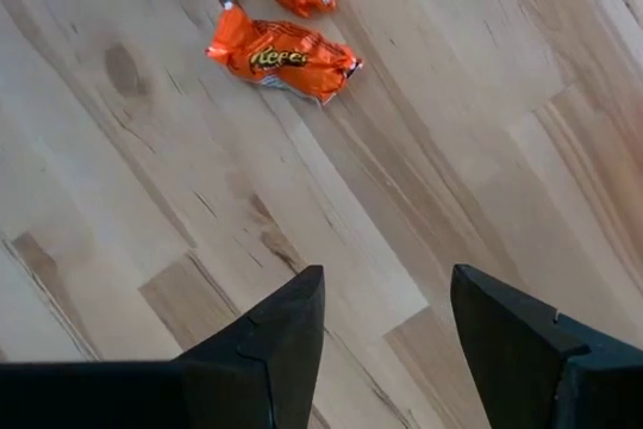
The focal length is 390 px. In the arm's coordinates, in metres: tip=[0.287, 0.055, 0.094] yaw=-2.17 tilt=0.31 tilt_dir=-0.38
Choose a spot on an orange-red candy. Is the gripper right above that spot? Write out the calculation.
Orange-red candy: at (276, 54)
Spot straight below the gripper: (390, 237)
Offset right in the picture: about -0.057 m
Offset up in the picture: about 0.093 m
Picture right, in the arm's axes = (cos(yaw), sin(yaw)) = (cos(-2.17), sin(-2.17)) = (-0.564, -0.826)
Picture up, in the arm's axes = (-sin(yaw), cos(yaw)) = (0.826, -0.564)
Move = offset right * picture right + offset up * picture up = -0.057 * (-0.564, -0.826) + 0.093 * (0.826, -0.564) = (0.109, -0.005) m
New position = tip + move = (0.287, 0.055) + (0.109, -0.005) = (0.396, 0.050) m
Length of the move = sqrt(0.109^2 + (-0.005)^2) = 0.109 m
Lined up (within 0.02 m)? 0.109 >= 0.02, so no
